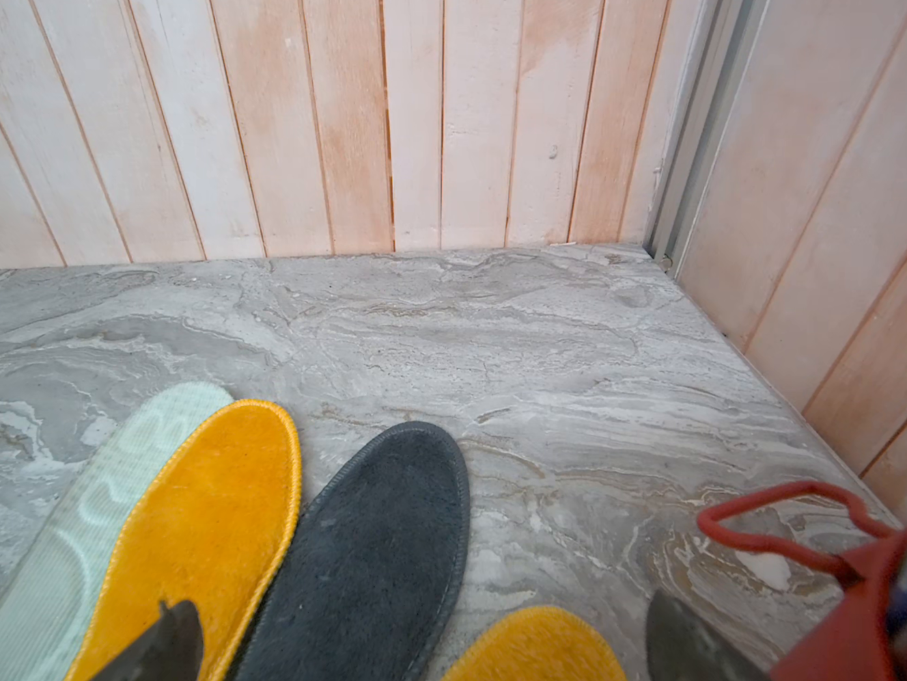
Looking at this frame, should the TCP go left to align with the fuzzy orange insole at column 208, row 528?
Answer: yes
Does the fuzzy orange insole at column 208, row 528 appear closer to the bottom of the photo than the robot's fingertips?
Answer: no
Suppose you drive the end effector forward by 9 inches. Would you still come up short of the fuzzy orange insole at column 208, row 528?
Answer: no
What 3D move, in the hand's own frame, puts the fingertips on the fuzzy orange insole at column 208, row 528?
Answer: 4.3 inches to the left, 3.1 inches down, 4.0 inches forward
